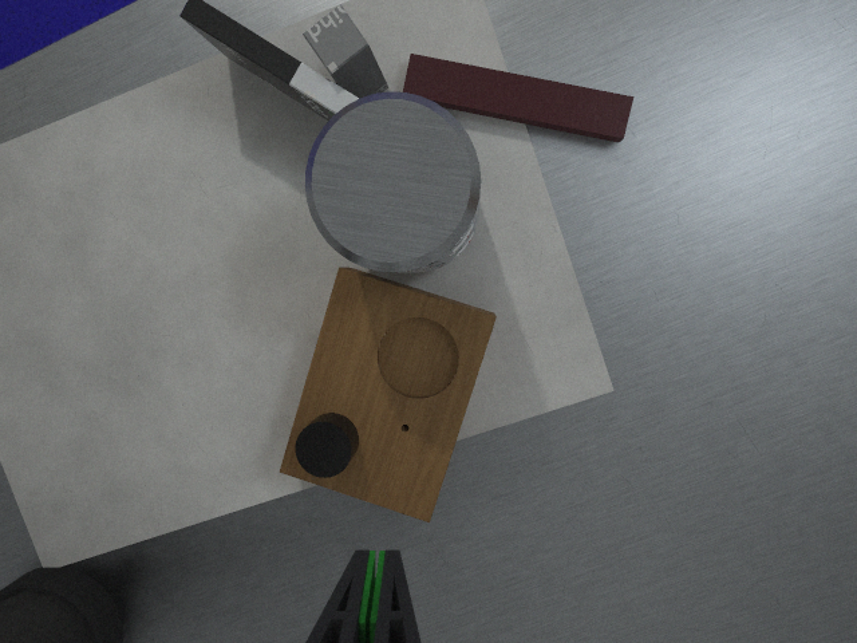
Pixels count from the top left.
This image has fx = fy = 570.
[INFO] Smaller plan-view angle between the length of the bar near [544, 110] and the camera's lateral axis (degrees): 12 degrees
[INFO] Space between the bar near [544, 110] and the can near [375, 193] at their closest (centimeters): 2.5 cm
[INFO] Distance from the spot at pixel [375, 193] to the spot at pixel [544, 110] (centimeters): 14.0 cm
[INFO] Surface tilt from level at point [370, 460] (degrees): 0 degrees
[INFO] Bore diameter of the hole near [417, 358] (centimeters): 4.6 cm
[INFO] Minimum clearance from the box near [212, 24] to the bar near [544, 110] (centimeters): 2.1 cm
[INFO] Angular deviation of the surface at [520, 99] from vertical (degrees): 90 degrees
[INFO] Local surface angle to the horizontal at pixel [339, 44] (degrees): 0 degrees
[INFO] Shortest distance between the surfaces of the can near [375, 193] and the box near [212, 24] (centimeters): 0.9 cm
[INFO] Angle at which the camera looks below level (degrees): 83 degrees
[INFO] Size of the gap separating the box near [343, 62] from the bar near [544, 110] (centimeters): 1.0 cm
